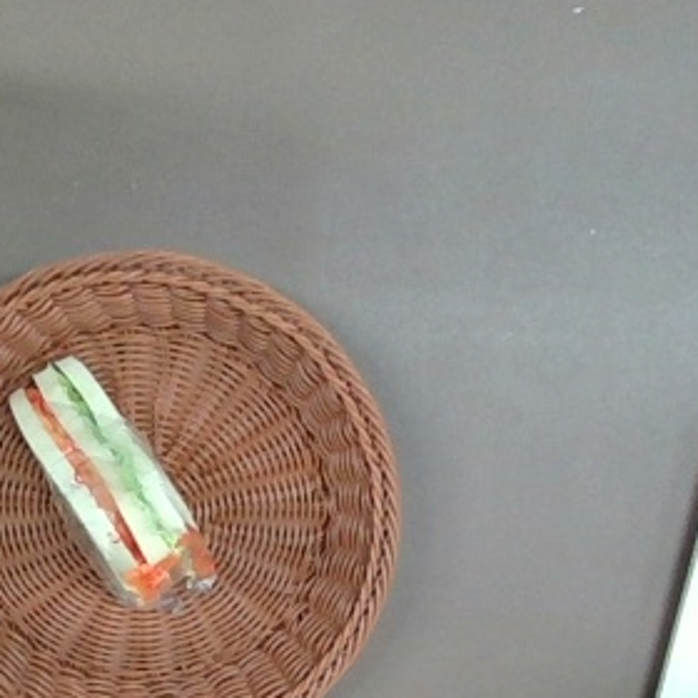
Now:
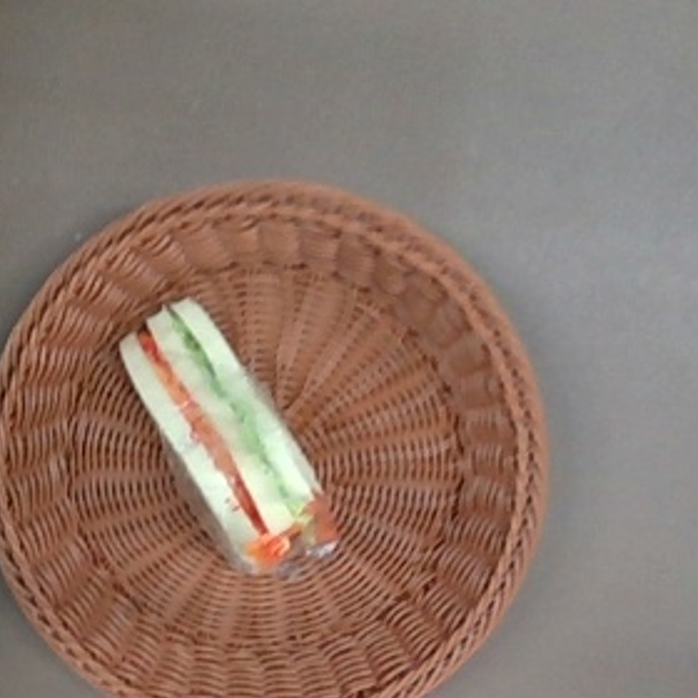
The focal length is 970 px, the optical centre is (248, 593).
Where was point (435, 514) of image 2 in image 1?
[305, 550]
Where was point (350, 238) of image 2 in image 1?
[215, 301]
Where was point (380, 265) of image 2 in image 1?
[243, 325]
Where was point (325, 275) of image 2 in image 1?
[196, 335]
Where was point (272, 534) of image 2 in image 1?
[151, 564]
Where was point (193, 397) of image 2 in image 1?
[76, 444]
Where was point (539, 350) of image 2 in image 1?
[391, 400]
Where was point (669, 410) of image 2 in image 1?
[508, 451]
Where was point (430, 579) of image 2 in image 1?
[302, 609]
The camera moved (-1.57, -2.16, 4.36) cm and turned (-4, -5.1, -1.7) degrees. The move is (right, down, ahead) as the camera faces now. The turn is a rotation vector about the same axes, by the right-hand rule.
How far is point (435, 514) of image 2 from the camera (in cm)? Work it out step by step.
Match in image 1: (305, 550)
Lens distortion: small
With the camera's turn undone = (305, 550) rotated by (4, 5.1, 1.7) degrees = (395, 484)
Disparity in x = 395 - 435 = -40 px
Pixels from centre = 395 - 248 = 147 px
Depth = (focal length * move right - pixels from centre * move ahead) / disparity = (970 * (-1.57) - 147 * 4.36) / (-40) = (-1522.9 - 640.92) / (-40) = -2163.82 / (-40) = 54.1 cm
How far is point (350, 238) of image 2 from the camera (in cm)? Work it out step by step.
Match in image 1: (215, 301)
Lens distortion: small
With the camera's turn undone = (215, 301) rotated by (4, 5.1, 1.7) degrees = (312, 225)
Disparity in x = 312 - 350 = -38 px
Pixels from centre = 312 - 248 = 64 px
Depth = (focal length * move right - pixels from centre * move ahead) / disparity = (970 * (-1.57) - 64 * 4.36) / (-38) = (-1522.9 - 279.04) / (-38) = -1801.94 / (-38) = 47.4 cm
